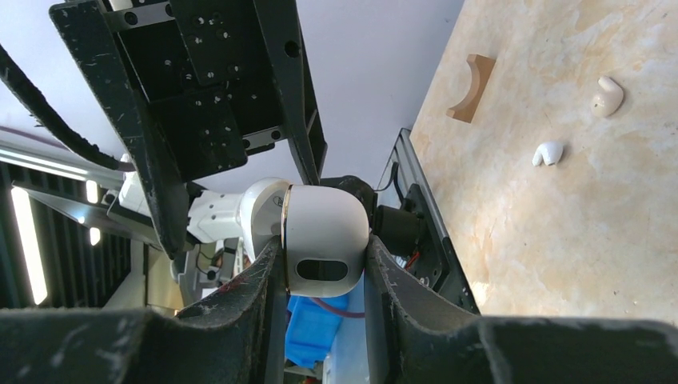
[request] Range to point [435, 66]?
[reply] 0.644 m
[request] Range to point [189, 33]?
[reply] 0.171 m
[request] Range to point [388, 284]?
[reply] 0.093 m
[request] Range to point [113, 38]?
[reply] 0.157 m
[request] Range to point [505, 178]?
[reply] 0.320 m
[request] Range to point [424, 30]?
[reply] 0.612 m
